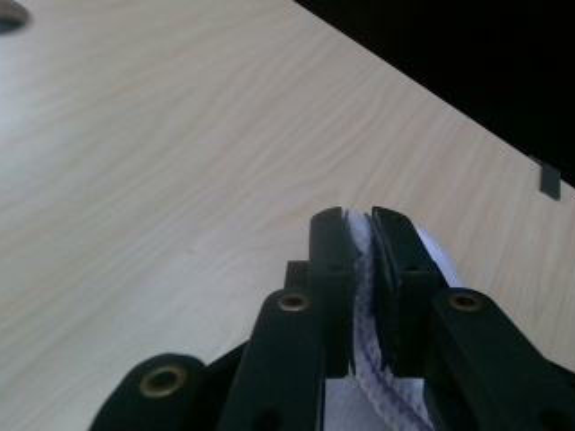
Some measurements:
From the camera, how far is pixel (x=435, y=385)? Roughly is fine. Say it as you would aloud. Seven centimetres
From the camera, how far is pixel (x=502, y=257)? Roughly is fine. Say it as you would aloud. Twenty-nine centimetres
From the camera, how far is pixel (x=405, y=250)? Roughly is fine. Say it as you would aloud. Eight centimetres
